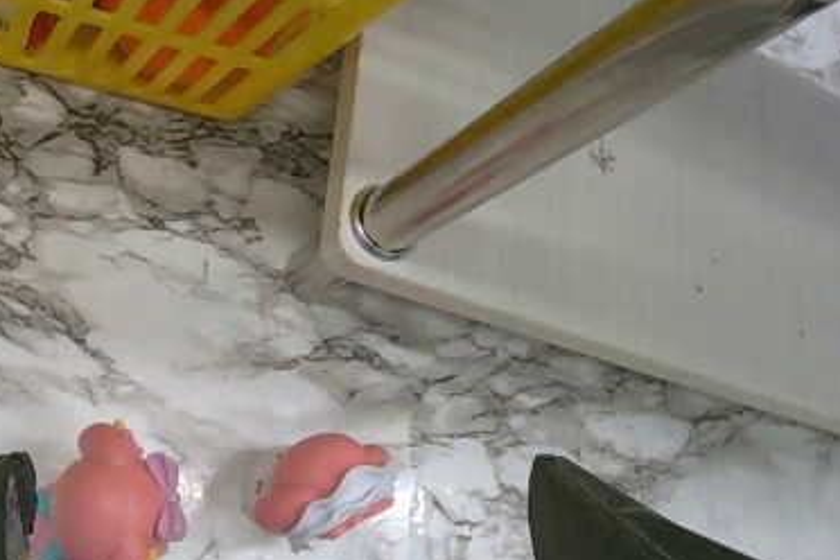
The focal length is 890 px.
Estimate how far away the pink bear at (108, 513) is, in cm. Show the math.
Physical span ~ 4.1 cm
Edges: (56, 479), (162, 549)
Span in the image = sqrt((162 - 56)**2 + (549 - 479)**2) = 127 px
Depth = focal length * physical span / span in the image = 890 * 4.1 / 127 = 28.7 cm
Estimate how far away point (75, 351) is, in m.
0.343
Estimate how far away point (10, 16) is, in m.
0.308
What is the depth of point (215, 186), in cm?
38.6
